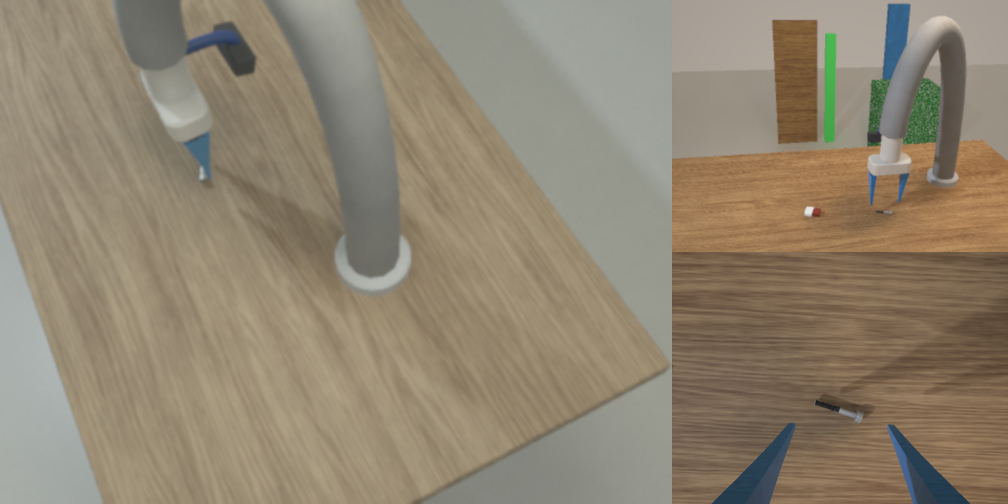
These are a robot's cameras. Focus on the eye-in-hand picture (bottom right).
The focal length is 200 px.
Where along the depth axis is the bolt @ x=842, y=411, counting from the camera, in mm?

I'd estimate 176 millimetres.

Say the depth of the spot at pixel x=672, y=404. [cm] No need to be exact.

It's 18 centimetres away.

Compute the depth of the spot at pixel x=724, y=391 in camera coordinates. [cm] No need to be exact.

Around 18 centimetres.

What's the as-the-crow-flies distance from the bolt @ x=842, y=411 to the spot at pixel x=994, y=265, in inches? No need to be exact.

Approximately 6 inches.

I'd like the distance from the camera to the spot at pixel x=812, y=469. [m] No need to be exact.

Maybe 0.20 metres.

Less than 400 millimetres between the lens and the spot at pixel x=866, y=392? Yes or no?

yes

